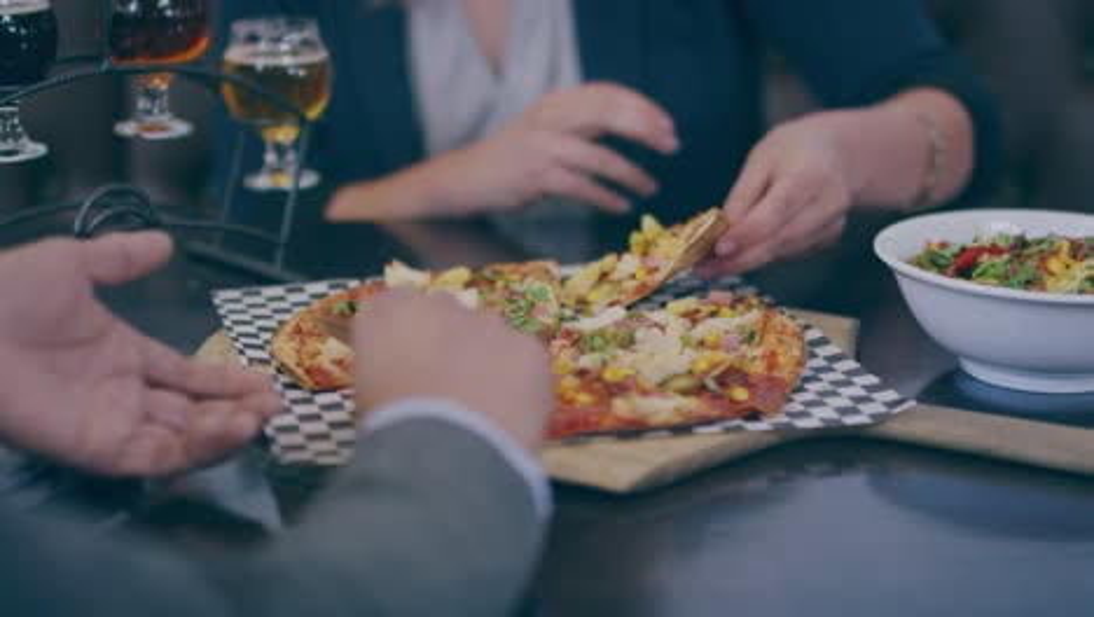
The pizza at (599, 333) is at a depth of 1.27m.
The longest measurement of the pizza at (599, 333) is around 0.30m.
